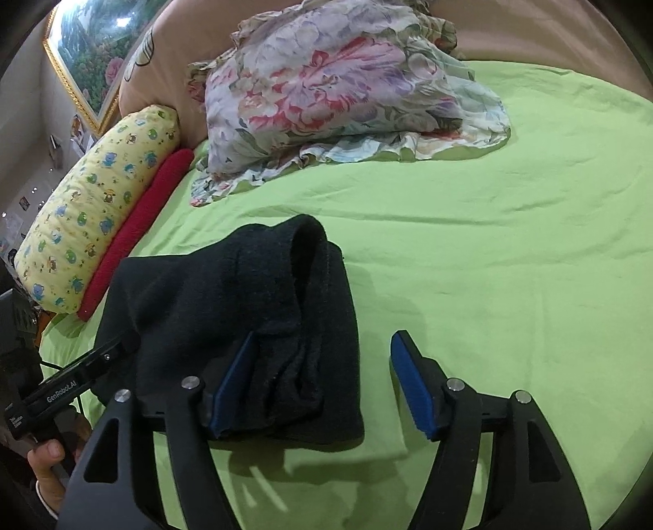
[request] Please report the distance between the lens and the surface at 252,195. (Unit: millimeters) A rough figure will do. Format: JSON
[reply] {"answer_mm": 286}
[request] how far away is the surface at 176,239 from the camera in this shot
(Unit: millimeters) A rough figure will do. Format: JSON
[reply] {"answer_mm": 328}
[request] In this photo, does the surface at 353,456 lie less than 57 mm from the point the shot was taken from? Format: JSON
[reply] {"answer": false}
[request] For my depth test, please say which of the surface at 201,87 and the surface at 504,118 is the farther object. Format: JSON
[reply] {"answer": "surface at 201,87"}
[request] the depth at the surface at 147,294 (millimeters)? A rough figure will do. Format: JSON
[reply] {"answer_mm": 143}
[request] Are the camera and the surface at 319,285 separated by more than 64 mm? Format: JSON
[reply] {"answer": true}
